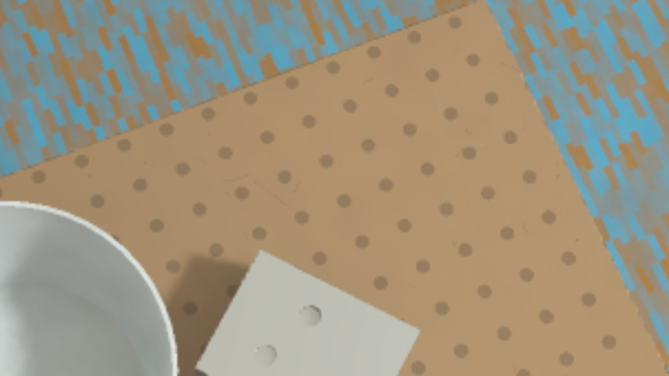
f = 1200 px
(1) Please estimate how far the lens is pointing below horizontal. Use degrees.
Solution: 70
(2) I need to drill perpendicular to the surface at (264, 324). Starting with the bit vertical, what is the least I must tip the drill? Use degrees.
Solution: 0
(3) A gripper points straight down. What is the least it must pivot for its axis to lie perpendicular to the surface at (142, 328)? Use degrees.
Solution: 76
